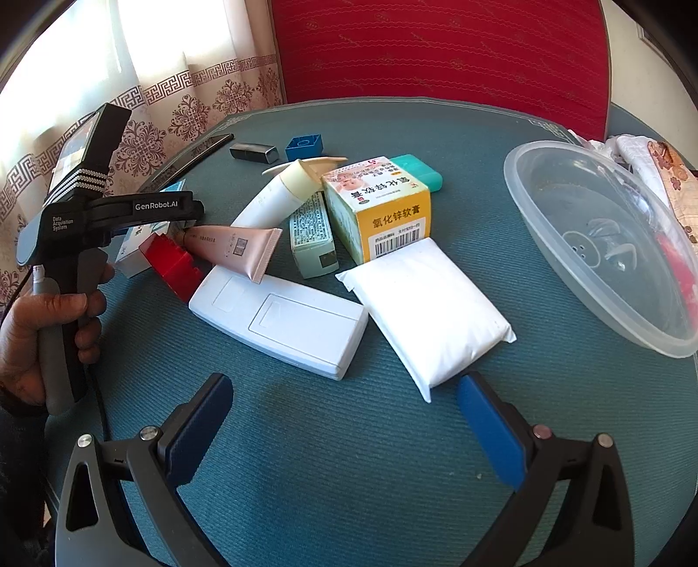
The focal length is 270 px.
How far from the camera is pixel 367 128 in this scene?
12.26 inches

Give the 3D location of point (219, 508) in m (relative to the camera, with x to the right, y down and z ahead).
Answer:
(-0.057, 0.096, 0.085)

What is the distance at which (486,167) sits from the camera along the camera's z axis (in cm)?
22.4

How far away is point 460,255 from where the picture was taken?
6.18 inches

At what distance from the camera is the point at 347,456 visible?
98 mm

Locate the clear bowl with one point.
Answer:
(610, 251)

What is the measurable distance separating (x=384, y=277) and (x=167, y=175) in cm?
38.1

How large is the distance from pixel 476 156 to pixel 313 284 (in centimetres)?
23.6

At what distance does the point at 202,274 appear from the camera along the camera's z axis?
167mm

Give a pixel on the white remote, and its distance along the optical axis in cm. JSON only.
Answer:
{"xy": [278, 321], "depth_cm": 12.8}

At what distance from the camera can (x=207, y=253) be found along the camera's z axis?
6.42 inches

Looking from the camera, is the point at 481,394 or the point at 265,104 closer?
the point at 481,394

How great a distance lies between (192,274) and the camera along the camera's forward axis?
6.24 inches

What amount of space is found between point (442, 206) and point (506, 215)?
5.4 cm

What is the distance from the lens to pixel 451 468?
0.289 ft

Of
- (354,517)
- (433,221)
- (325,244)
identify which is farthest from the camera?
(433,221)

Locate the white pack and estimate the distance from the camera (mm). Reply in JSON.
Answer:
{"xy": [429, 305], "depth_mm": 125}

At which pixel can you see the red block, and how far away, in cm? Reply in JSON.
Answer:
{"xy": [172, 266], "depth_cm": 14.7}

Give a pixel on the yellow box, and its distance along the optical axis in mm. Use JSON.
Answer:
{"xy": [378, 205], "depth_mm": 131}

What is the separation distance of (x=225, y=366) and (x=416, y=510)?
117 mm

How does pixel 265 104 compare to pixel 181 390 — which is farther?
pixel 265 104

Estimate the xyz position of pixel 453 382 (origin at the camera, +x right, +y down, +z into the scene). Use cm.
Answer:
(5.1, 3.9, 11.2)
